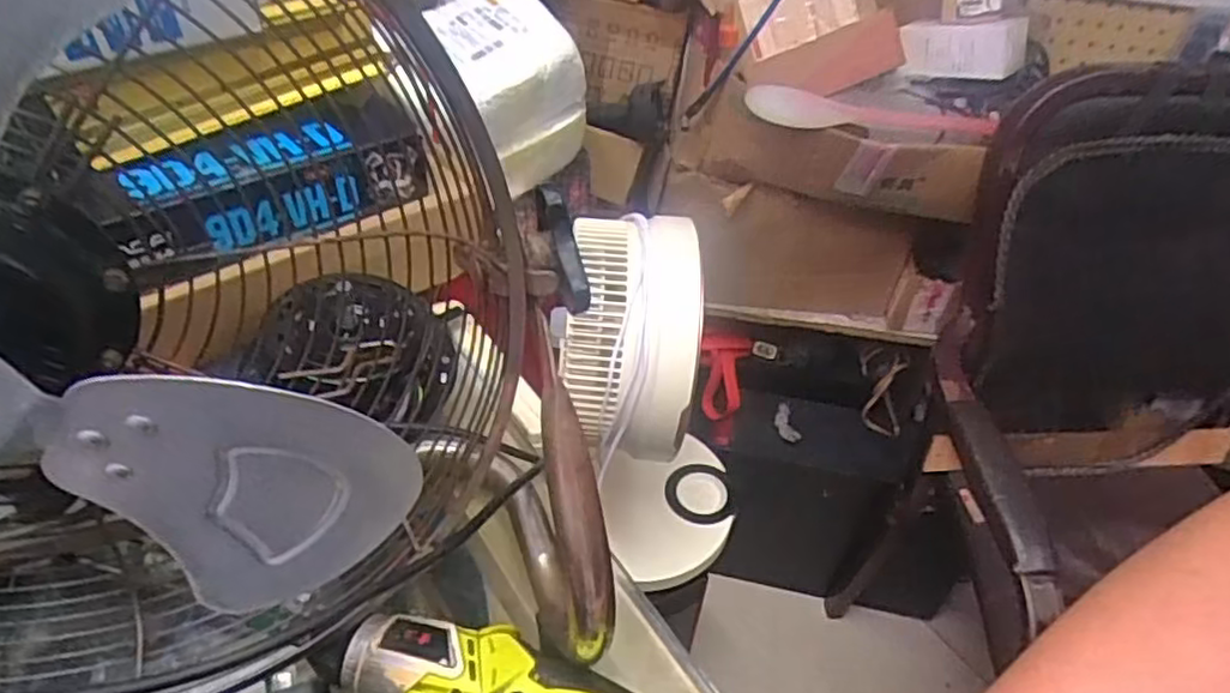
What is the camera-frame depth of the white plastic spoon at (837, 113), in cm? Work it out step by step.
Edges: (744, 96), (989, 135)
True size across the line of sight ≈ 27.6 cm
Size in pixels = √((989 − 744)² + (135 − 96)²) = 248 px
Focal length ≈ 780 px
Depth = focal length × true size / size in pixels = 780 × 27.6 / 248 = 86.8 cm
